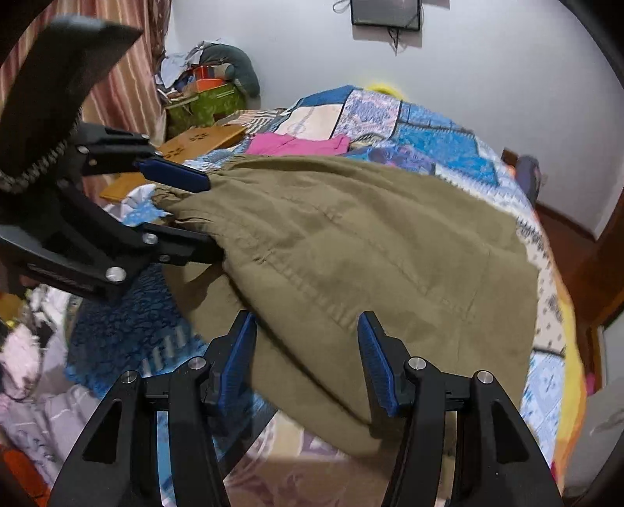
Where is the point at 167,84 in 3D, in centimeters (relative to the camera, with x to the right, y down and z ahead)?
(-100.9, -127.8, 119.7)

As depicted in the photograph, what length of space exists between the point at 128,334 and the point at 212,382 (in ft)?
0.30

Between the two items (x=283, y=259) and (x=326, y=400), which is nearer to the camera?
(x=326, y=400)

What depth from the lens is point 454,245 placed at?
0.17 meters

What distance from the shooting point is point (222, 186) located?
0.571 ft

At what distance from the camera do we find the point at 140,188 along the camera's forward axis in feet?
1.58

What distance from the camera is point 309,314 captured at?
11.8 cm

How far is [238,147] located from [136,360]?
63.7 centimetres

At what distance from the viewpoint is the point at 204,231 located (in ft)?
0.43

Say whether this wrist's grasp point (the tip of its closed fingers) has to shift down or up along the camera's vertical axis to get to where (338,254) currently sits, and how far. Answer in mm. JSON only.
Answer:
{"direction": "up", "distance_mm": 39}

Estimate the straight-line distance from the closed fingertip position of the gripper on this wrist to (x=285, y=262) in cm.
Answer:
3.6

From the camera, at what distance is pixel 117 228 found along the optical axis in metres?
0.08

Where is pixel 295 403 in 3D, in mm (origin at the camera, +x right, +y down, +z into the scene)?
(-4, 69, 100)

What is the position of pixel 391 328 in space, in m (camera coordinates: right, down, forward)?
(0.048, 0.039, 0.122)

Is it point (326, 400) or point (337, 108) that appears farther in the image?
point (337, 108)

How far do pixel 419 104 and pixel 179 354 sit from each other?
161.5 cm

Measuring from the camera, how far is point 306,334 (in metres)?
0.11

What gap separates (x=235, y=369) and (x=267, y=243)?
75 millimetres

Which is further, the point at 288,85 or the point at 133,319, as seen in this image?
the point at 288,85

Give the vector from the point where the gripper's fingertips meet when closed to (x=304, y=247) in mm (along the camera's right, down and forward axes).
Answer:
(-2, -43, 10)

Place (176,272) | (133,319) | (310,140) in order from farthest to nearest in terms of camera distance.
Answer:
(310,140) → (176,272) → (133,319)

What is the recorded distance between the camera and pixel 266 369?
0.11m

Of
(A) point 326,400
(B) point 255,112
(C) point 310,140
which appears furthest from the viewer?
(B) point 255,112

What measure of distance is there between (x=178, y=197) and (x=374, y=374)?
179 mm

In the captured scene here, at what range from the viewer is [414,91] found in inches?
42.40

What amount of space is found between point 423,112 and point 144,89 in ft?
5.72

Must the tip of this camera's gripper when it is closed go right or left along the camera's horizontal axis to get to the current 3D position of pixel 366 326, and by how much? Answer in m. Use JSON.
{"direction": "right", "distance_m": 0.026}
